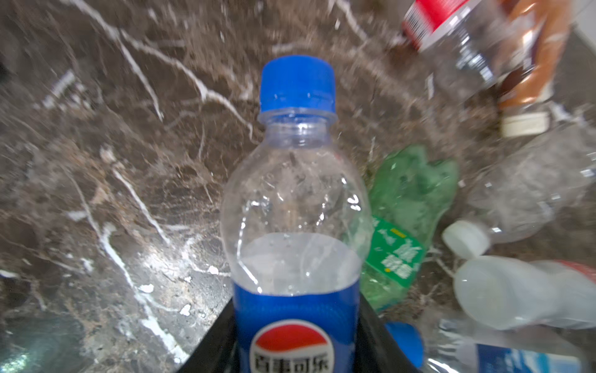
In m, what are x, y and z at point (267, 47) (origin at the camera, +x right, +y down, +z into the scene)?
(-0.031, -0.131, 0.213)

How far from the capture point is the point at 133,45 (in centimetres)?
20.1

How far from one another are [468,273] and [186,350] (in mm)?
258

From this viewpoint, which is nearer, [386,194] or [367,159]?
[386,194]

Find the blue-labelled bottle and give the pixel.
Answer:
(295, 200)

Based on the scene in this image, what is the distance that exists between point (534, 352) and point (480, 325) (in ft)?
0.112

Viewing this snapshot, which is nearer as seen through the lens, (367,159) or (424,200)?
(424,200)

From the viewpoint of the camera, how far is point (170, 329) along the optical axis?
185 millimetres

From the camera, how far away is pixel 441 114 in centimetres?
22.7

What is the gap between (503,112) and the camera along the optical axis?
8.63 inches

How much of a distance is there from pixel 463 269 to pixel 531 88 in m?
0.175

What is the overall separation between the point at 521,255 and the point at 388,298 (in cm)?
18.8

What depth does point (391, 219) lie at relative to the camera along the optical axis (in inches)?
6.13

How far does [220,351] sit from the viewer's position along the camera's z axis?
6.6cm

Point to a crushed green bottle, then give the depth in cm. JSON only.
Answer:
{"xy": [410, 207], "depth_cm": 15.9}

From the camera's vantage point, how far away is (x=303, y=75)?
71mm

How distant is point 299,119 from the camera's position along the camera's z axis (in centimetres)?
7.3

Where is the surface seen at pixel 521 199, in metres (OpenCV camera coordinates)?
(0.198, 0.012, 0.184)

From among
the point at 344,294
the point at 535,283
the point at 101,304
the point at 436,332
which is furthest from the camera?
the point at 436,332
